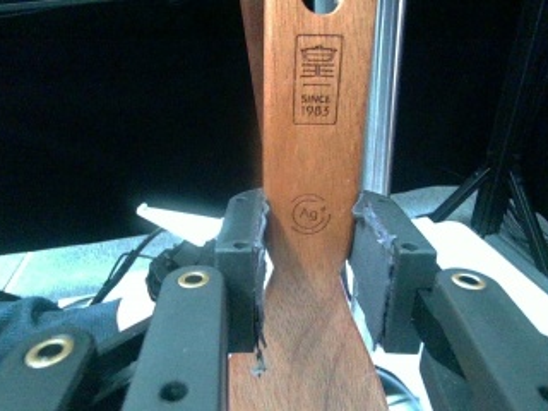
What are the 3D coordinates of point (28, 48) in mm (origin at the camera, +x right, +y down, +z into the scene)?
(-668, -426, 999)

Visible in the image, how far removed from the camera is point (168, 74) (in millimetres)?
1111

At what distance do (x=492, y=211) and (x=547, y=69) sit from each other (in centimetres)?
54.2

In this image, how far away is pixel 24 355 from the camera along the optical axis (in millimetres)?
54

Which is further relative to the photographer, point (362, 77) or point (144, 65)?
point (144, 65)

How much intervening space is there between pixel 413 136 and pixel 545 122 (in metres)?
0.421

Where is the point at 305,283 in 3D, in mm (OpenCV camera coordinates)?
(9, 22, 103)

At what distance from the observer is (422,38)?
4.027 ft

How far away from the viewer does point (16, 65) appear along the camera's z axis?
101.6 cm

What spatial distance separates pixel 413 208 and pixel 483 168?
1.071 ft

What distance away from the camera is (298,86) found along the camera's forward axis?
85 millimetres

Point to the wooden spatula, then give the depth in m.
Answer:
(317, 172), 0.091 m

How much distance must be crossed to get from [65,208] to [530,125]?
1625 mm

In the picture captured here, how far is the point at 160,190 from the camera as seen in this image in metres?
1.320

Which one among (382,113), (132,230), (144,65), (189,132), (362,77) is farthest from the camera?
(132,230)

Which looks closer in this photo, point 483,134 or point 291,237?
point 291,237

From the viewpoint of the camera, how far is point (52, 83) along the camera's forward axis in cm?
105.7

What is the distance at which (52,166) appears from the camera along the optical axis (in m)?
1.192
